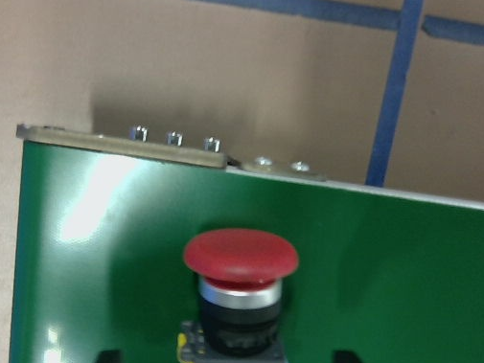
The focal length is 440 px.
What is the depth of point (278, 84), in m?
0.231
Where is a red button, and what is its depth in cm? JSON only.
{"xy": [249, 259], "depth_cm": 16.1}
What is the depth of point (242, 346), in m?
0.166
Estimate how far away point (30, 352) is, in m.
0.185
